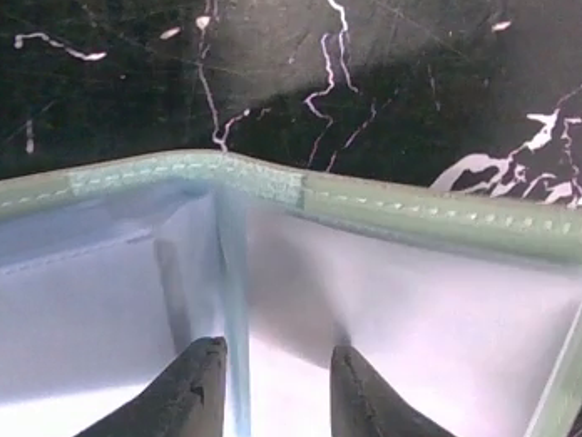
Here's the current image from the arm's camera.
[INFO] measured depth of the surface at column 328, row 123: 13.5 centimeters.
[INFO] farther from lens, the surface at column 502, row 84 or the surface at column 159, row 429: The surface at column 502, row 84.
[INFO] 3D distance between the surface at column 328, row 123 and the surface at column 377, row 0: 2.4 centimeters.
